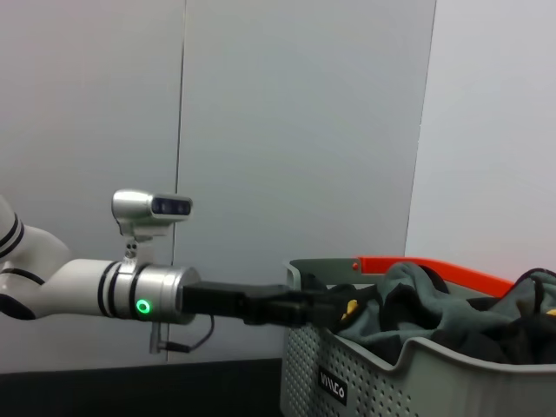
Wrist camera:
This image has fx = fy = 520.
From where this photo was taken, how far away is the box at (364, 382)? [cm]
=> Looks like 47.6 cm.
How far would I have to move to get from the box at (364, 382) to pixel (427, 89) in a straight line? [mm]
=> Roughly 570 mm.
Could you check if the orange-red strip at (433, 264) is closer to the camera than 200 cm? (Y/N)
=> Y
